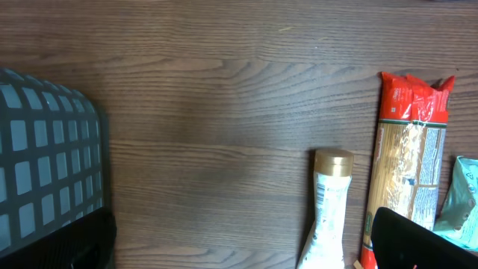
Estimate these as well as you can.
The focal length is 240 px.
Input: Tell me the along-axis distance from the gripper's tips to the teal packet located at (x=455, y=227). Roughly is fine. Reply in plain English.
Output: Looking down the gripper's axis, the fingertips are behind the teal packet located at (x=455, y=227) by 16 cm.
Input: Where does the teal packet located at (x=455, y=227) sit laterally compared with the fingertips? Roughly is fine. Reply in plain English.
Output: The left/right displacement of the teal packet located at (x=455, y=227) relative to the tool tip is 29 cm to the right.
